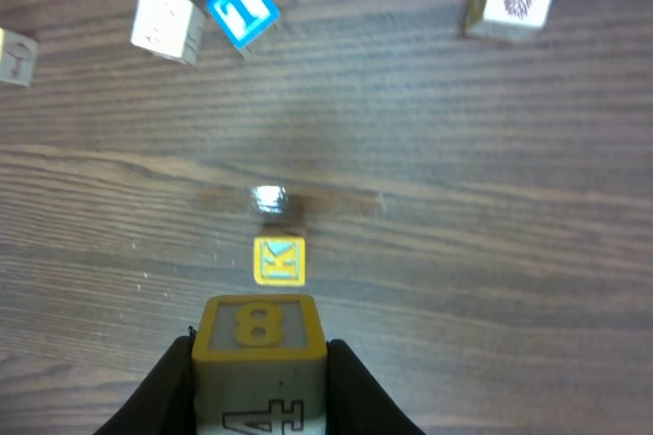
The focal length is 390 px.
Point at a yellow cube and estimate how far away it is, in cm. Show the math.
Pixel: (278, 251)
Edges: (254, 261), (305, 261)
Apparent size = 305 - 254 = 51 px
Real size: about 3.0 cm
Distance from the camera = focal length * real size / apparent size = 390 * 3.0 / 51 = 22.9 cm
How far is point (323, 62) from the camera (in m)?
0.24
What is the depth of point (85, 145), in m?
0.27
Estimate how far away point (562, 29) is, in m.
0.22
